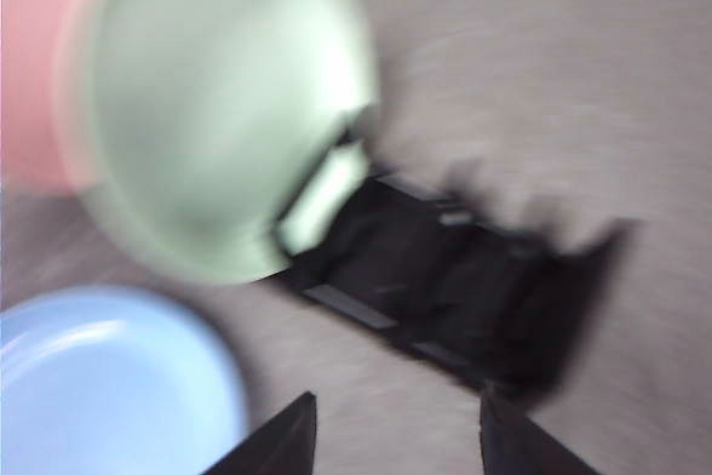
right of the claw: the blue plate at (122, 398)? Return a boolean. False
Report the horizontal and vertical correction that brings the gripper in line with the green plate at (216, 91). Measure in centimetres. Left 10.9 centimetres and up 5.8 centimetres
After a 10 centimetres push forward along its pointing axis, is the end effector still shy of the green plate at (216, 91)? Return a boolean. True
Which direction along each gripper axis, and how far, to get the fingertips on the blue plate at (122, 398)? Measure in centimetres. Left 17.1 centimetres, down 12.1 centimetres and forward 18.7 centimetres
